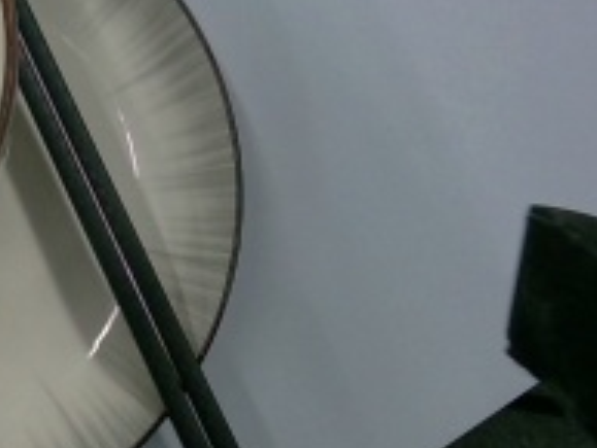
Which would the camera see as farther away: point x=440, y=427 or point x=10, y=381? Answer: point x=440, y=427
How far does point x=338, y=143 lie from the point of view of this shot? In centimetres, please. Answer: 22.8
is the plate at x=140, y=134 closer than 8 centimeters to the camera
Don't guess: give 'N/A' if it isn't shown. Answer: No
